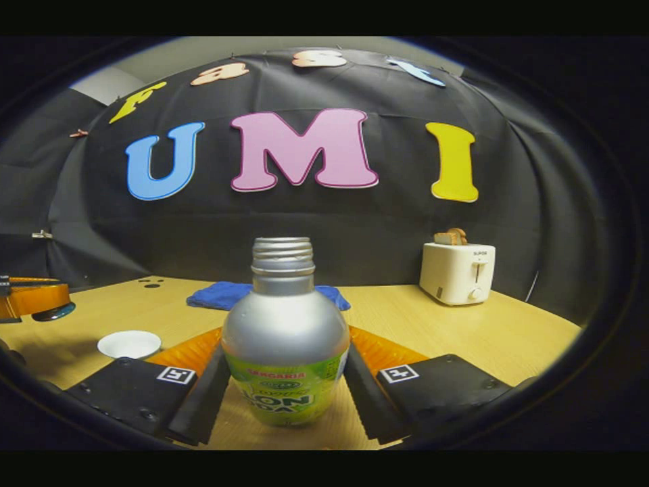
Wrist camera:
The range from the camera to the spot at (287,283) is 9.6cm.
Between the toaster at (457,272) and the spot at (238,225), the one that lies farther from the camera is the spot at (238,225).
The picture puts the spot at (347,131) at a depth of 47.9cm.
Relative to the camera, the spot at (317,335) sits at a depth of 8.9cm.
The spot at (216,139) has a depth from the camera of 46.3cm.
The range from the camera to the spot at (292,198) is 51.5cm.
